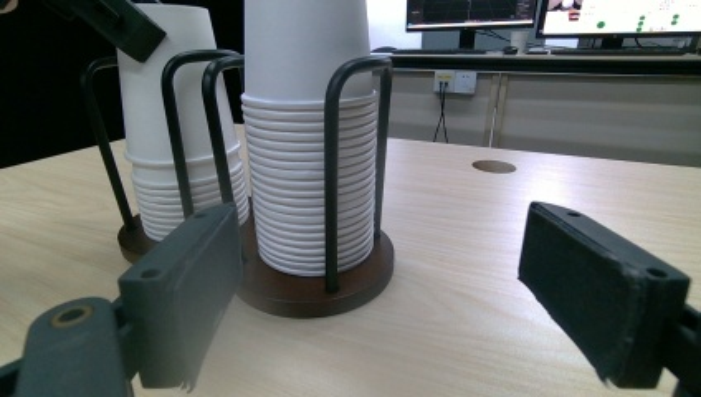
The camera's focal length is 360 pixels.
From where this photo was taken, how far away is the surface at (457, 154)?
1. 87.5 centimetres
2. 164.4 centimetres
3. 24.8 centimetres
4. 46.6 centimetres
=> 4.
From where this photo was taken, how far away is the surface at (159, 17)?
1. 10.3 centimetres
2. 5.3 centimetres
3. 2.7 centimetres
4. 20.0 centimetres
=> 4.
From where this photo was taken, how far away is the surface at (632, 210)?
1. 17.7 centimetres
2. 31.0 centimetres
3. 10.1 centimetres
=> 2.
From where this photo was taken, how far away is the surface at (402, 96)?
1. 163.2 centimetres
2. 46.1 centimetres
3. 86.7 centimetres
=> 1.
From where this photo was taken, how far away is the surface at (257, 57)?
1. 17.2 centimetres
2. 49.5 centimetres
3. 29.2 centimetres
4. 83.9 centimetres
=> 1.
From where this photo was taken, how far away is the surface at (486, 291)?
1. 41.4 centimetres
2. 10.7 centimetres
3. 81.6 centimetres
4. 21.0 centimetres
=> 4.
